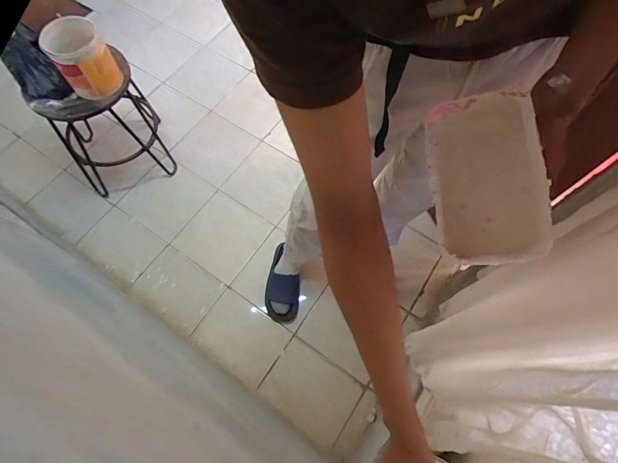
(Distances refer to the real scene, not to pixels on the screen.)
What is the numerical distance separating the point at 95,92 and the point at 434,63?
3.663 feet

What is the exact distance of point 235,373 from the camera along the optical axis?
119.6cm

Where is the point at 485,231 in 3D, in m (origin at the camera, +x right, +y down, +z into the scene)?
(0.220, 0.000, 0.446)

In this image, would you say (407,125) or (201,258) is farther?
(201,258)

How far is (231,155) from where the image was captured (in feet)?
5.490

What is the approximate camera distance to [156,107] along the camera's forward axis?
1.565 meters

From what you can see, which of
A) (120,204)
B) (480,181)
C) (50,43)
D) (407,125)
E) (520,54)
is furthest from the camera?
(120,204)

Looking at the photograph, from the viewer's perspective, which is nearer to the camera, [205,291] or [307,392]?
[307,392]

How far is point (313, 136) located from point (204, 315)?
1.091 m

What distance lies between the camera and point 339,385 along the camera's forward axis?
3.895ft

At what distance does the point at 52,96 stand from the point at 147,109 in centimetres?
37.6

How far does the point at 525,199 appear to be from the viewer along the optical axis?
0.417 m

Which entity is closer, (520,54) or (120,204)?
(520,54)

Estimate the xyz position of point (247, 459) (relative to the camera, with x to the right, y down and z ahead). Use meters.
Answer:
(-0.094, 0.347, 0.542)

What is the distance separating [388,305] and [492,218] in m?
0.174

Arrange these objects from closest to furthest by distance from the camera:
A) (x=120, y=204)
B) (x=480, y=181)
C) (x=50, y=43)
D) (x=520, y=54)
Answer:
(x=480, y=181)
(x=520, y=54)
(x=50, y=43)
(x=120, y=204)

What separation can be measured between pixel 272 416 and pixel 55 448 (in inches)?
38.12

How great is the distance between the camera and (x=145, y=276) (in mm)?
1321

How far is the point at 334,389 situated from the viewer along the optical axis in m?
1.181

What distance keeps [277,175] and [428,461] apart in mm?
1233

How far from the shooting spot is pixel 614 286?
0.305 m

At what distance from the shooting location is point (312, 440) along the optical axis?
1101 mm

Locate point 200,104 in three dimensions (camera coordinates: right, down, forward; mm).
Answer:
(-566, -664, 1860)
